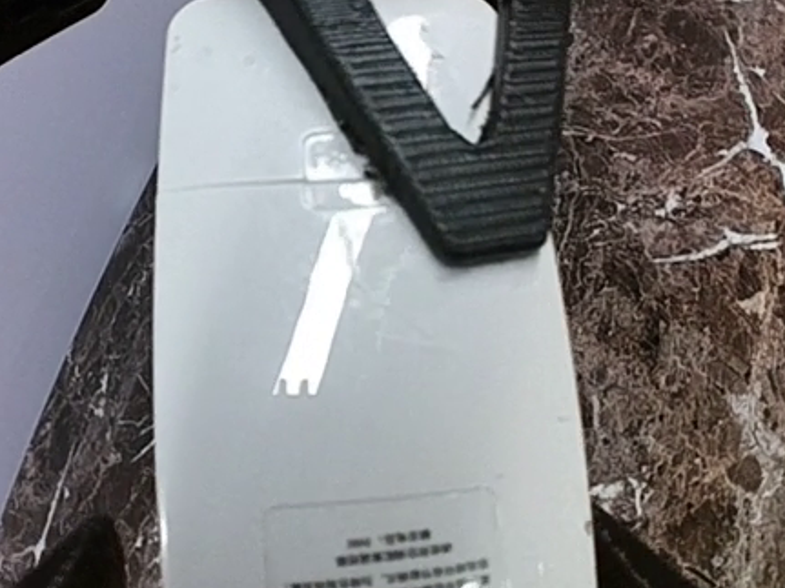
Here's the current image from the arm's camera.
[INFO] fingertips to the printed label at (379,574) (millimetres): 31
